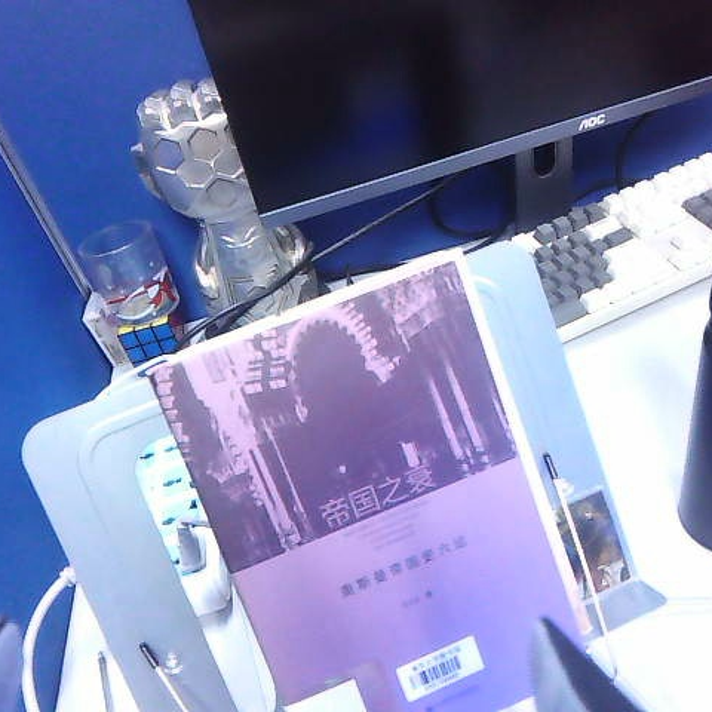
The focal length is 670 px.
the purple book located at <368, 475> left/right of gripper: Right.
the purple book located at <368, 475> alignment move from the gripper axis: 22 millimeters right, 119 millimeters down.
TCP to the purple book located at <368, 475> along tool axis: 182 millimeters.
